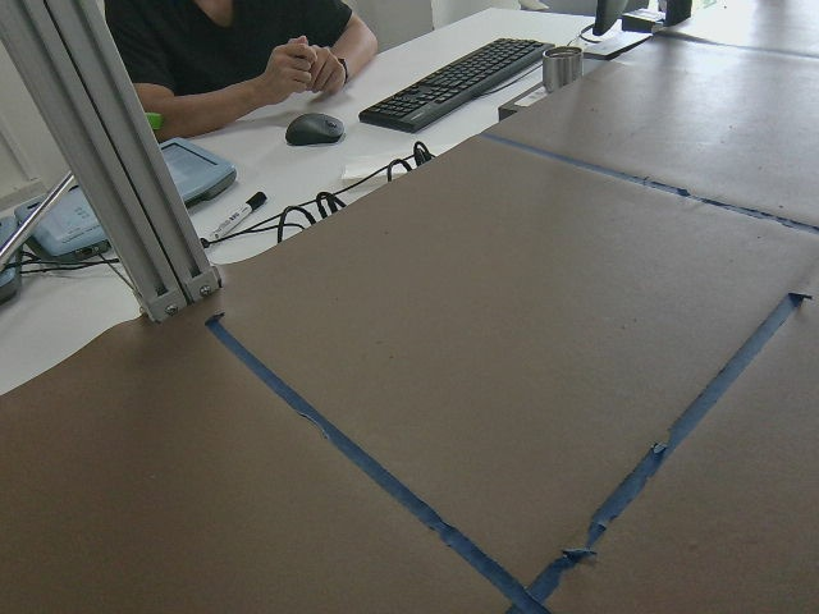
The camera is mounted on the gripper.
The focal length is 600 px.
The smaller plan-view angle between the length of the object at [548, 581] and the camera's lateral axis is 42°.
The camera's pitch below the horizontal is 38°.
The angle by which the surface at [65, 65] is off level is 86°.
